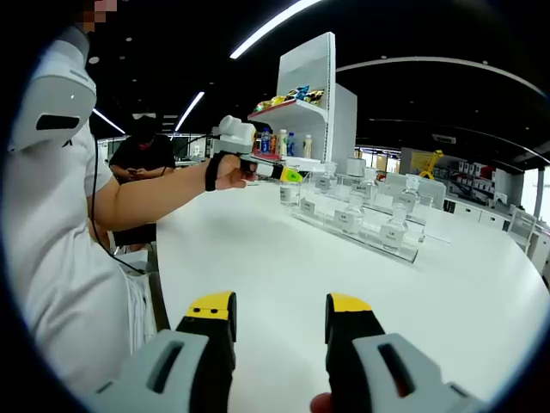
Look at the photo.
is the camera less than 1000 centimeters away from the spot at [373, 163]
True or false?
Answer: true
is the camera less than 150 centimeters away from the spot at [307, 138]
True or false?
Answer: true
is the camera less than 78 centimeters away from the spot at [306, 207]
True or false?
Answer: true
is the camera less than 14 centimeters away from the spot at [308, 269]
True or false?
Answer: false
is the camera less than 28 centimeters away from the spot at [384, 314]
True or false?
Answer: true
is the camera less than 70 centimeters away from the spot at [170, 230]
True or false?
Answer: true
